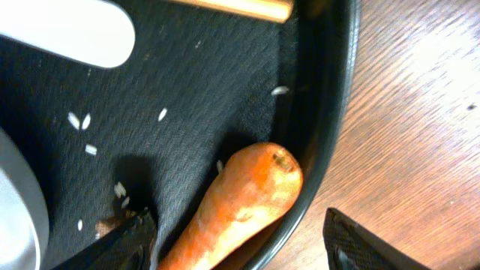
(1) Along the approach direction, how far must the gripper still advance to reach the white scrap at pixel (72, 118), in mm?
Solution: Looks like 35mm.
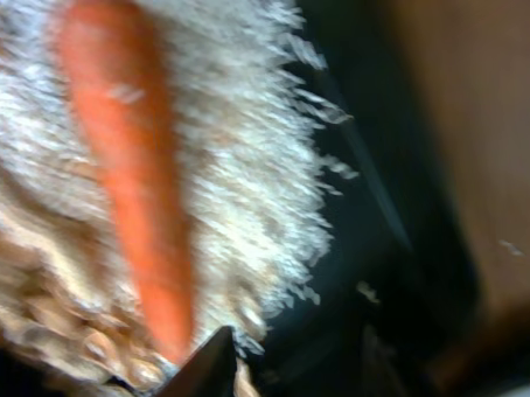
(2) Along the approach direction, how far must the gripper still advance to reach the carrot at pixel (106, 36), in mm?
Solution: Looks like 41mm.
